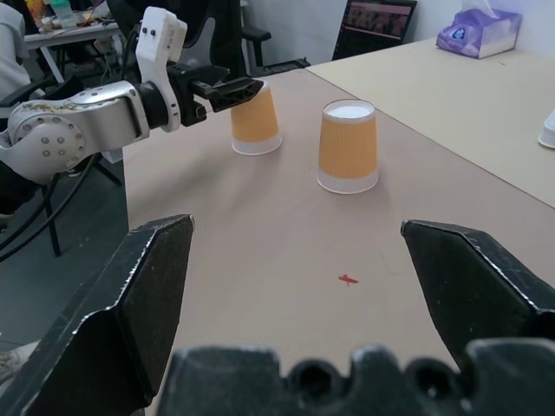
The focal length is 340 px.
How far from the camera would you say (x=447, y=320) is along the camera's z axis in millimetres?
81

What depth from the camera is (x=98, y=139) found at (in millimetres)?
325

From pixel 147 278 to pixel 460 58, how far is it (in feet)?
2.61

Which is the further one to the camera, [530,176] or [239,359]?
[530,176]

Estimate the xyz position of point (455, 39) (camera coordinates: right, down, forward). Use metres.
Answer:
(0.373, -0.341, 0.693)

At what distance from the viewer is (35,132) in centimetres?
29.1

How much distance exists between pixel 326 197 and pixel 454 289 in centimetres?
29.8

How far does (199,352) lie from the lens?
5.0 centimetres

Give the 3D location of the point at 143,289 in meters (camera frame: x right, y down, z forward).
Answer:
(-0.025, 0.016, 0.065)

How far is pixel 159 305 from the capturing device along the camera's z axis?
0.07 meters

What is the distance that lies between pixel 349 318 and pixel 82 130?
284 millimetres

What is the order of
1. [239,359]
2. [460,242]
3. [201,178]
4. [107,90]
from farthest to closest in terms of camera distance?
[201,178] > [107,90] > [460,242] > [239,359]

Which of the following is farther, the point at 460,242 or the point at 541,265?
the point at 541,265

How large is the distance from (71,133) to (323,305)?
0.873 ft

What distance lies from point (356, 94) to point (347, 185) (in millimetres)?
292

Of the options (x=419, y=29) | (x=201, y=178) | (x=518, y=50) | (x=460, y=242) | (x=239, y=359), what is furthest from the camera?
(x=419, y=29)

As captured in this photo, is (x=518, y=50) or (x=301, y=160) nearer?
(x=301, y=160)

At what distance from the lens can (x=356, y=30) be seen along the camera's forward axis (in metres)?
1.05

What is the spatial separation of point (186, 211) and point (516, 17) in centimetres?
72.2

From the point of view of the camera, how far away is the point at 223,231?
343 millimetres

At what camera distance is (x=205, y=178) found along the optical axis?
42.5 centimetres

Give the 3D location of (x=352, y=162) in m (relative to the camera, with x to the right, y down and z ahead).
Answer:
(0.083, -0.045, 0.357)

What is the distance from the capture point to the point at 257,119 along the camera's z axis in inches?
17.20
